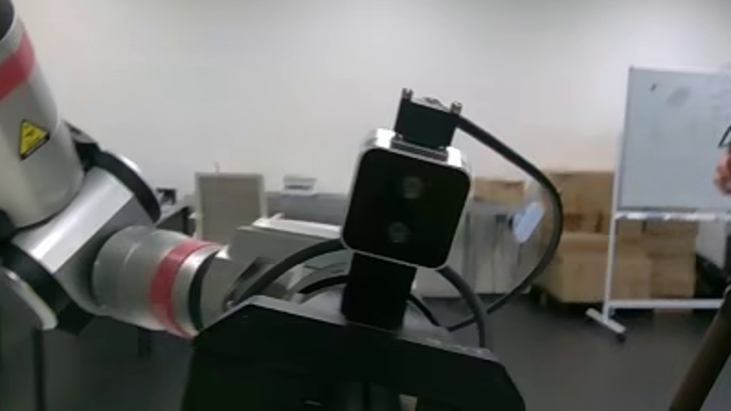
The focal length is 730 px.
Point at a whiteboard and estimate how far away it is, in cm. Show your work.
Location: (671, 136)
Endpoints: (696, 209), (700, 71)
Span in the image = sqrt((700 - 696)^2 + (209 - 71)^2) = 138 px
Physical span ≈ 92.6 cm
Distance from the camera = focal length * physical span / span in the image = 730 * 92.6 / 138 = 489.8 cm
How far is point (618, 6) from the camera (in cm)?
569.6
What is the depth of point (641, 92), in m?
4.804
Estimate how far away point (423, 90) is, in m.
5.434
